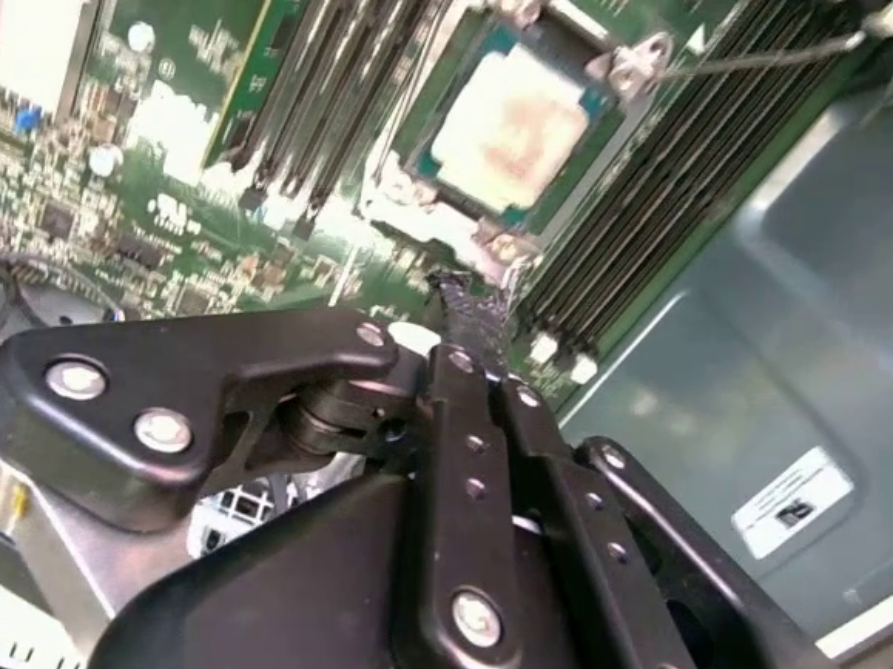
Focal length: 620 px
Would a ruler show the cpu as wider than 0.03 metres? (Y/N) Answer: Y
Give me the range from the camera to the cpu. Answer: 0.207 metres
